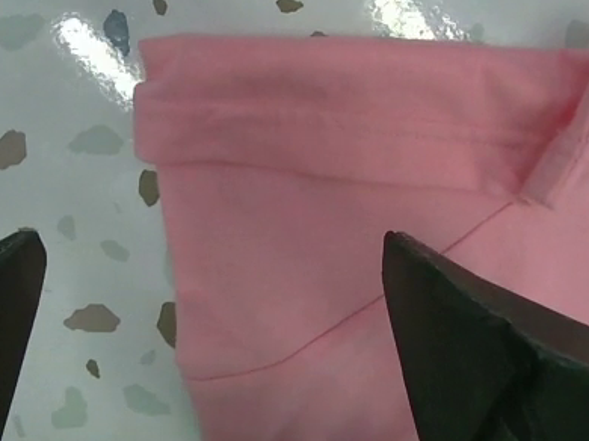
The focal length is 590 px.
**Is the pink shirt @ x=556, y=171 beyond where the jaws end up after a 40mm advance along their pointing direction?**
yes

**In the left-right direction, how far is the pink shirt from the fingers?**
right: 121mm

